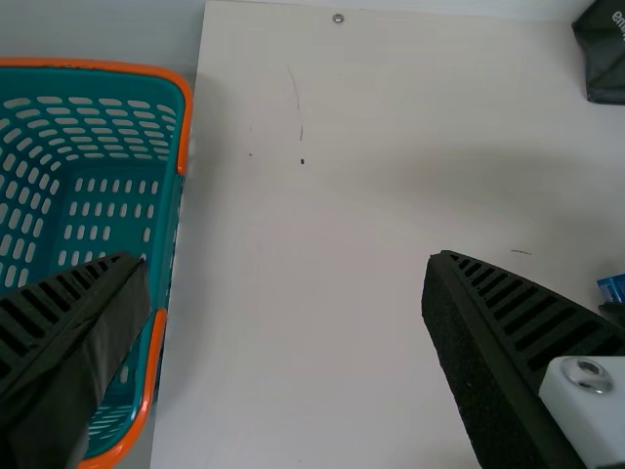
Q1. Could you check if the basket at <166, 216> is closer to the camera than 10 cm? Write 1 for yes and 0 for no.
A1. 0

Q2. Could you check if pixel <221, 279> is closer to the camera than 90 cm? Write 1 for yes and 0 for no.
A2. 1

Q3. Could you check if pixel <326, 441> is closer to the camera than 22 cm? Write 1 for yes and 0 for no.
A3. 0

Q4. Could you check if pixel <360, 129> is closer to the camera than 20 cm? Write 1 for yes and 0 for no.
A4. 0

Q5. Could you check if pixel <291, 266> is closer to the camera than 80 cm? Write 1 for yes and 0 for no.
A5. 1

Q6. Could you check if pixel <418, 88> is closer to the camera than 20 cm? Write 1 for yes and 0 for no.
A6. 0

